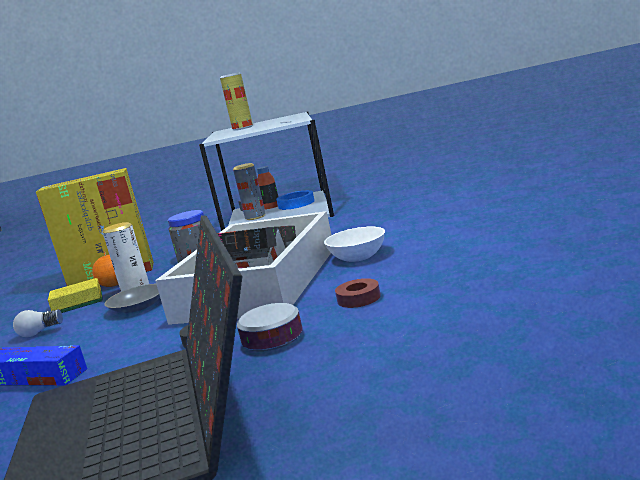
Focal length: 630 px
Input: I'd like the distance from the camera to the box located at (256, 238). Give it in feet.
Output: 3.2 feet
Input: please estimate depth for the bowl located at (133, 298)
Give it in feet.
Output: 3.8 feet
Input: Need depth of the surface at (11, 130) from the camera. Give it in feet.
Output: 14.3 feet
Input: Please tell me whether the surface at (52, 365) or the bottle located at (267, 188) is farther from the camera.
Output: the bottle located at (267, 188)
